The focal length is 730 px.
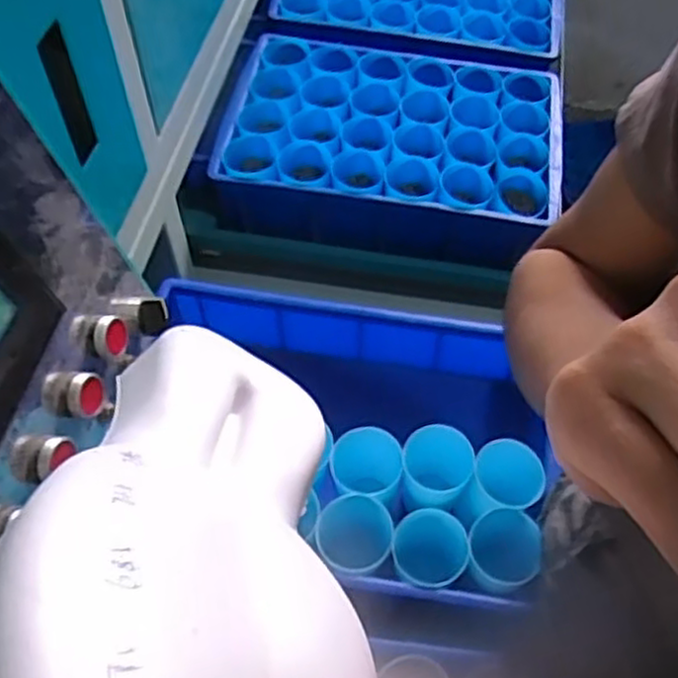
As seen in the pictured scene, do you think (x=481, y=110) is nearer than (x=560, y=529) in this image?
No

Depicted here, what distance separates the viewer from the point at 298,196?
0.83 m

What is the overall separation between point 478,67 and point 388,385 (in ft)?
1.44

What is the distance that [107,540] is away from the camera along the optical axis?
0.568 ft

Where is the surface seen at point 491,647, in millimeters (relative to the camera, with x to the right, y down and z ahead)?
(117, 236, 555)

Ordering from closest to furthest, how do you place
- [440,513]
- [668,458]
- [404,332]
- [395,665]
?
[668,458], [395,665], [440,513], [404,332]

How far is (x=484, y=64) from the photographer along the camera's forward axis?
36.74 inches

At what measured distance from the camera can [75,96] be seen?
547mm

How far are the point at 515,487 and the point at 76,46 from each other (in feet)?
1.61

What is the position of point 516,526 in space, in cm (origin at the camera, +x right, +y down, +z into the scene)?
(15.1, 15.9, 61.1)

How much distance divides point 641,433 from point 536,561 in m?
0.48

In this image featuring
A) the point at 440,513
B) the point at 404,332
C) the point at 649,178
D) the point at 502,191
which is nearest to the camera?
the point at 649,178

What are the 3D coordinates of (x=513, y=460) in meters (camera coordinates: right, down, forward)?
(0.156, 0.108, 0.642)

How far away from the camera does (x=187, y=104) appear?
76.3 centimetres

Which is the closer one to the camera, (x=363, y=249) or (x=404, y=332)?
(x=404, y=332)

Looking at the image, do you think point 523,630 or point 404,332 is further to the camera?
point 404,332

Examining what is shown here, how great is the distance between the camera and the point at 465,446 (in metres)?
0.65

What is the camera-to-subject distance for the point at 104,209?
623 mm

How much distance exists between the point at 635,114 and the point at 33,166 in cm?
33.3

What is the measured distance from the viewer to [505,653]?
55.3 cm

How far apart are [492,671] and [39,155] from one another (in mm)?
474

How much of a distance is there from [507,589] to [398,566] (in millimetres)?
89

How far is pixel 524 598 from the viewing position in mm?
577
